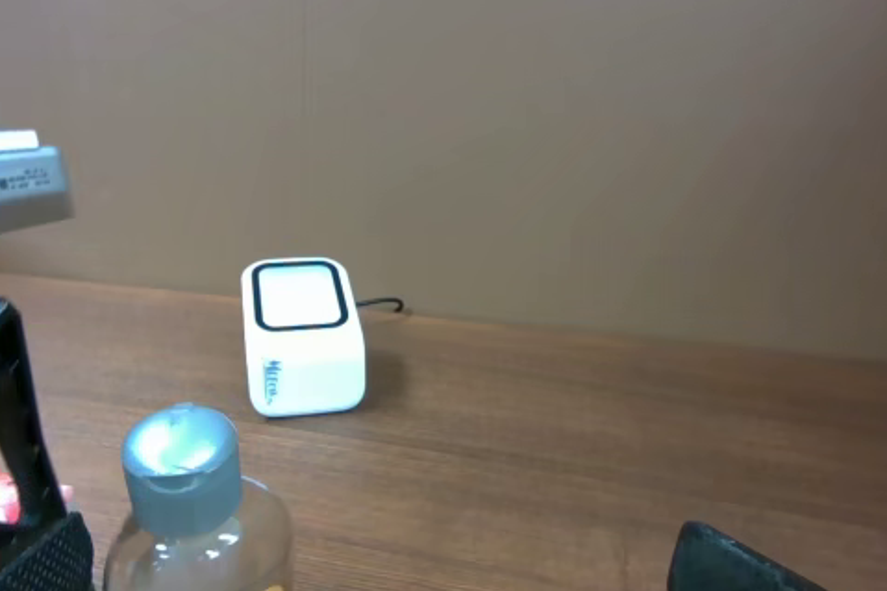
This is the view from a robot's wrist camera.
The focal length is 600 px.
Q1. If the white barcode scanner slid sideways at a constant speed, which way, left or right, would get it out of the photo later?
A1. right

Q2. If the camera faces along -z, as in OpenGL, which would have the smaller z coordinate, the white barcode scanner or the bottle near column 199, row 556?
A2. the white barcode scanner

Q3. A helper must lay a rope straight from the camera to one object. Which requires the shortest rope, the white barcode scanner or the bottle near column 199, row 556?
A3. the bottle

